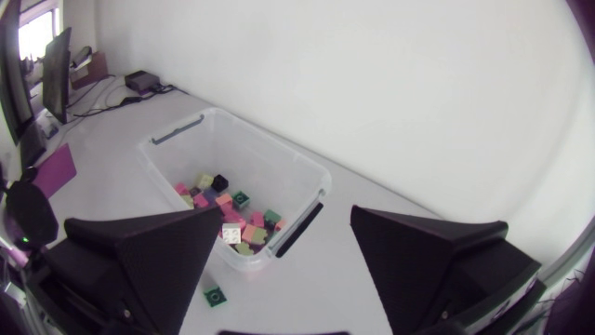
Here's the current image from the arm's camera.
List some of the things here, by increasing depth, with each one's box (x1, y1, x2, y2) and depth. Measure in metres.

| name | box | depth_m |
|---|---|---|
| green toy brick | [204, 287, 227, 307] | 0.276 |
| white toy brick | [222, 223, 241, 244] | 0.336 |
| green toy brick | [235, 242, 254, 256] | 0.338 |
| green toy brick | [251, 227, 268, 246] | 0.364 |
| pink toy brick | [242, 224, 258, 243] | 0.367 |
| clear plastic bin | [139, 108, 331, 271] | 0.369 |
| pink toy brick | [224, 209, 246, 230] | 0.378 |
| pink toy brick | [250, 211, 264, 228] | 0.393 |
| pink toy brick | [193, 194, 209, 208] | 0.398 |
| green toy brick | [264, 209, 282, 230] | 0.401 |
| green toy brick | [232, 191, 250, 209] | 0.434 |

